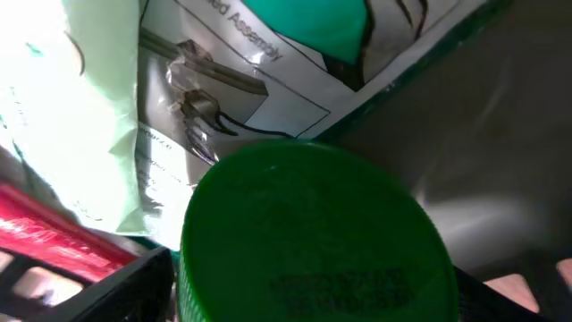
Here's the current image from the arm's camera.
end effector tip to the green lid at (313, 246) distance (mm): 33
